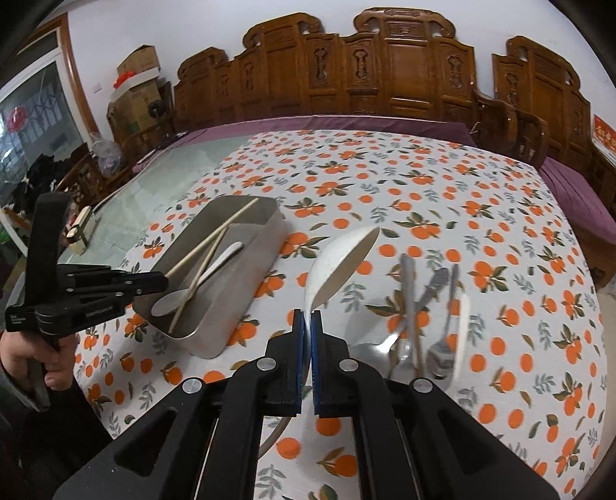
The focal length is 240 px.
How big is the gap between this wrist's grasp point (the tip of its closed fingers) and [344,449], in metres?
0.124

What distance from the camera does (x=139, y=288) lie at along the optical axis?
185 mm

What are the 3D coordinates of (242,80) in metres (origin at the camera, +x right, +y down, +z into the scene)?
(-0.413, -1.155, 1.162)

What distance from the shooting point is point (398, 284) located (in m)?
0.245

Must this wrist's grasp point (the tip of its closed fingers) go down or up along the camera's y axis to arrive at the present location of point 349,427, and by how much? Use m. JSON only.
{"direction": "down", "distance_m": 0.104}

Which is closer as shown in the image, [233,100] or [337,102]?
[337,102]

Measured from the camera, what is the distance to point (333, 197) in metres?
0.370

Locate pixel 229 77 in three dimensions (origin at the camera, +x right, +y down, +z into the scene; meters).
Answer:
(-0.513, -1.217, 1.172)

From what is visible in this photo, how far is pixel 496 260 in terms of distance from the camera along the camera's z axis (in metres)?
0.236

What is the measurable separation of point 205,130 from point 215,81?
0.384 meters

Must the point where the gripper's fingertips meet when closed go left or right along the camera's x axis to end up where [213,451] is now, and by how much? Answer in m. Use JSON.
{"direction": "left", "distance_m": 0.024}

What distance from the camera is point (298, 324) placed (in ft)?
0.356

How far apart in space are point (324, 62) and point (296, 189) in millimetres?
1083

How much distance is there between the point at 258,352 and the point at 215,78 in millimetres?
1782

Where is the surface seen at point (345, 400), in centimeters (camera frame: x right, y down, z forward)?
(1.3, 4.6, 6.7)

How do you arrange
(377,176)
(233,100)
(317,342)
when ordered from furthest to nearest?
(233,100) > (377,176) > (317,342)

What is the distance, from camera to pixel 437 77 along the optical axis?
29.74 inches

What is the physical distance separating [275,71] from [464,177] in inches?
50.32

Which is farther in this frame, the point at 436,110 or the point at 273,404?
the point at 436,110

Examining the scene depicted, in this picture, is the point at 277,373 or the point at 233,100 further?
the point at 233,100

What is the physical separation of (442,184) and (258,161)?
0.403 metres

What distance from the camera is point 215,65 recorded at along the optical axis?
3.755ft

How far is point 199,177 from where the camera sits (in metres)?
0.540

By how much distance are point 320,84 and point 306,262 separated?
1209 mm

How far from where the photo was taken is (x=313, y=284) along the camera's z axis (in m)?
0.125

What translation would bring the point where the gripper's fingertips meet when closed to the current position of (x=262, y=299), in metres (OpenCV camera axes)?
(-0.051, 0.009, 0.133)

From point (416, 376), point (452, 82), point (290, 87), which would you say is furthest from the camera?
point (290, 87)
